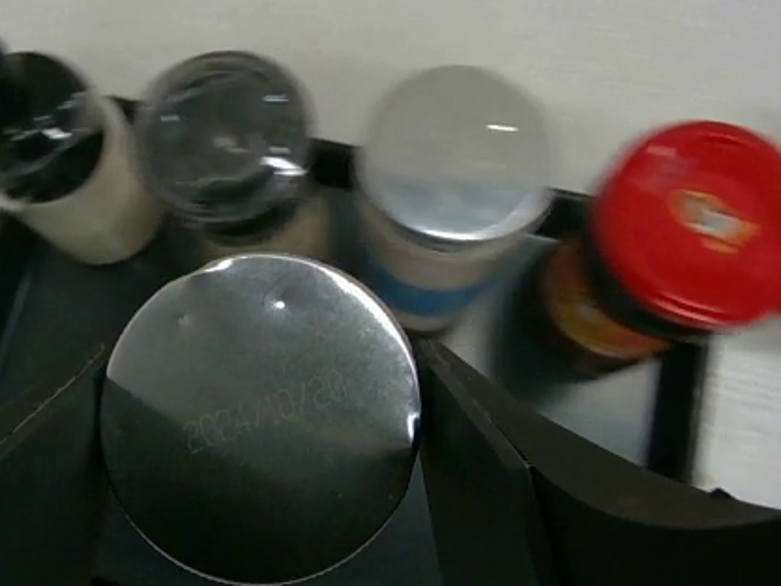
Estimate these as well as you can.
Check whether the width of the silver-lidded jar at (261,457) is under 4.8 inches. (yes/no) Yes
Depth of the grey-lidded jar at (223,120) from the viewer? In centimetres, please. 24.9 centimetres
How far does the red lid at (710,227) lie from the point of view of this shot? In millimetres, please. 221 millimetres
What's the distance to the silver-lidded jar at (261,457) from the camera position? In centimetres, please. 12.5 centimetres
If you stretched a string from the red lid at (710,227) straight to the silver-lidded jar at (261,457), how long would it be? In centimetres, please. 16.9 centimetres
